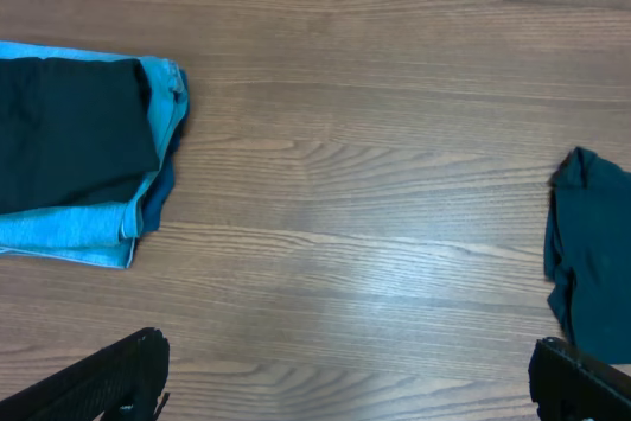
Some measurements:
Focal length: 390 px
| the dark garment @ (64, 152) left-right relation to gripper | left |
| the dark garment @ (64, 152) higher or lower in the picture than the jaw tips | higher |
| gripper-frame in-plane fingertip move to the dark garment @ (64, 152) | 300 mm left / 45 mm down |
